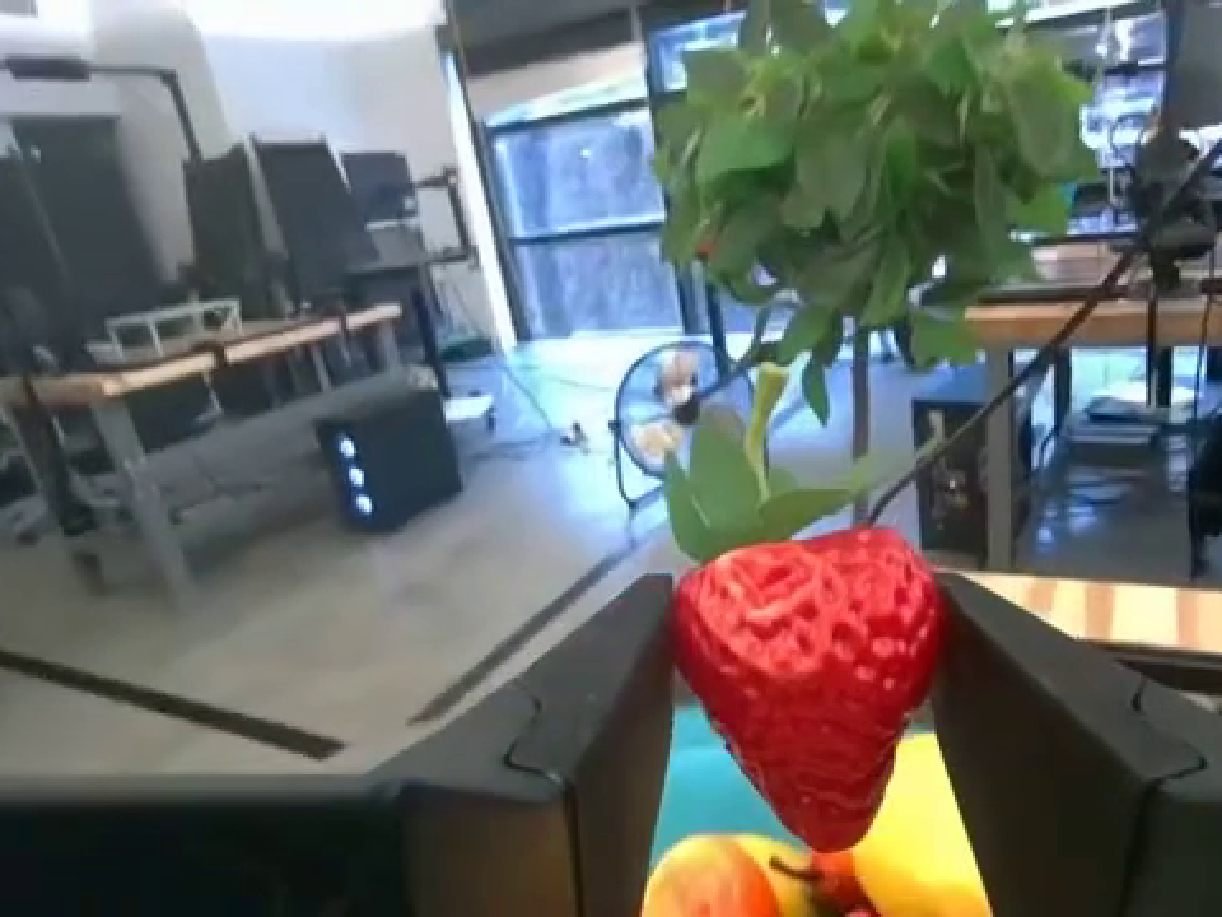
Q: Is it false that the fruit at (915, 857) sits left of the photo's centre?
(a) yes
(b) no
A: a
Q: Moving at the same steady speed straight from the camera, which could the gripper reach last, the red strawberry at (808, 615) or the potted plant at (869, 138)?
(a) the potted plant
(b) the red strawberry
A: a
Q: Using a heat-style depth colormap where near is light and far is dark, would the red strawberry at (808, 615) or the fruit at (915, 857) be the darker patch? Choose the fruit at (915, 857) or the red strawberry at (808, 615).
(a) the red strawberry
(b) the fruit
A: b
